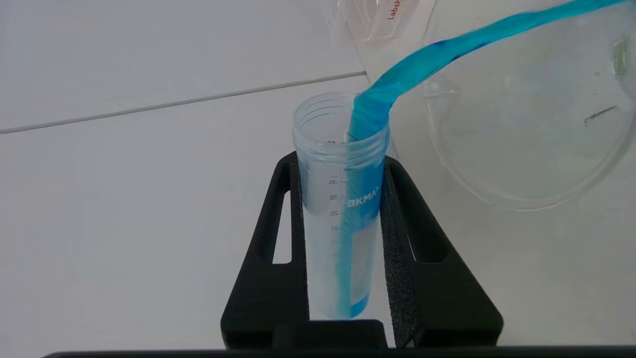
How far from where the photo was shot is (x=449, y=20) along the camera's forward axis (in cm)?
27.5

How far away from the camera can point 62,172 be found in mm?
345

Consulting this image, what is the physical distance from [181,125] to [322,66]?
0.195m

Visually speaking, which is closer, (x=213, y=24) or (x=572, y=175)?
(x=572, y=175)

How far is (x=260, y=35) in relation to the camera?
43.0cm

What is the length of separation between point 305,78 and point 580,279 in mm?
343

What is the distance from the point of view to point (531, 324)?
0.269 m

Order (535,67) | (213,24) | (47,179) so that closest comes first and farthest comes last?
(535,67) → (47,179) → (213,24)

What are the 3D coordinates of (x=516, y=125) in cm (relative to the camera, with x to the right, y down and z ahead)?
(14.9, -3.8, 23.6)

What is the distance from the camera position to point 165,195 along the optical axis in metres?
0.353

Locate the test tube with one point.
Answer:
(342,209)

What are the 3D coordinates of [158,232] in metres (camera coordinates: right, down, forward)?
(-0.167, 0.059, 0.340)

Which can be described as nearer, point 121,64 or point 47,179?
point 47,179

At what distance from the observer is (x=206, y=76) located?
40.3 centimetres

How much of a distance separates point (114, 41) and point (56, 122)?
0.123m

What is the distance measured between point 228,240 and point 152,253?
0.256ft

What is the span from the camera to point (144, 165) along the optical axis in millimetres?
360

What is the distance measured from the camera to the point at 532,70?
0.203m
